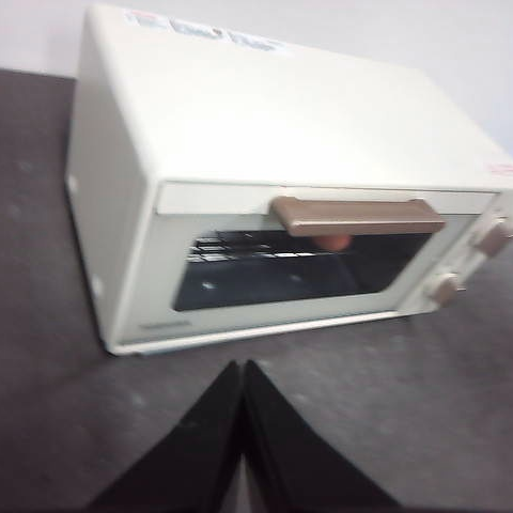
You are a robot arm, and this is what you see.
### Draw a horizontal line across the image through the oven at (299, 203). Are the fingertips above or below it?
The fingertips appear below the oven at (299, 203) in the image.

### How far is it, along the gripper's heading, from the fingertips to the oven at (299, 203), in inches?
Roughly 7.8 in ahead of the tips.

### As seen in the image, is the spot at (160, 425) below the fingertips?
Yes.

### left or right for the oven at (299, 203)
For the oven at (299, 203), it's right.

